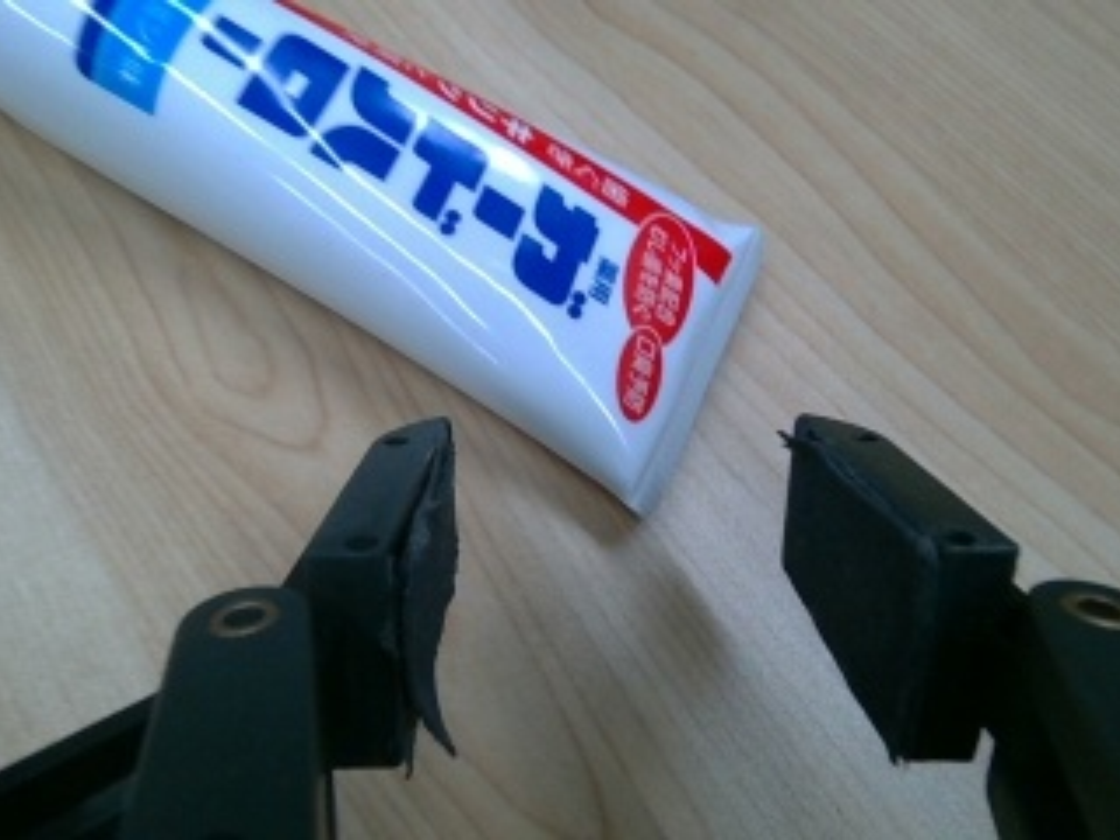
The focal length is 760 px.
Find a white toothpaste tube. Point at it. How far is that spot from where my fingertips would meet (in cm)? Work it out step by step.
Where the fingertips would meet: pixel (618, 478), depth: about 11.2 cm
White toothpaste tube: pixel (505, 253), depth: about 12.2 cm
Ahead = object depth - fingertip depth = 12.2 - 11.2 = 1.0 cm
Right of the fingertips: about -1.7 cm
Down from the fingertips: about -3.5 cm
Straight-line distance = sqrt(ahead^2 + right^2 + down^2) = sqrt(1.0^2 + (-1.7)^2 + (-3.5)^2) = 4.0 cm
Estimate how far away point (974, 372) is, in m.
0.15
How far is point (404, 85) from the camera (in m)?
0.13
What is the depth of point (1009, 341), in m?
0.15
